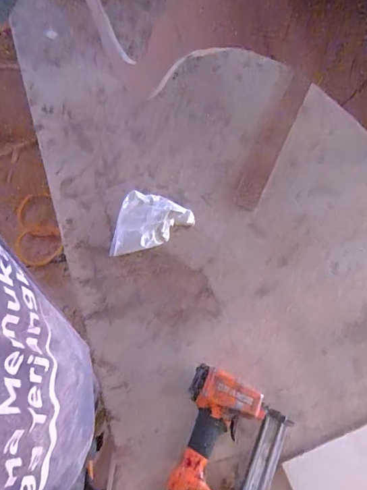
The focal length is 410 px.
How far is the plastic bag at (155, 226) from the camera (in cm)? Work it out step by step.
Endpoints: (115, 223), (194, 223)
Actual span ≈ 15.1 cm
Span in pixels = 194 − 115 = 79 px
Distance = focal length × actual span ÷ span in pixels = 410 × 15.1 ÷ 79 = 78.4 cm
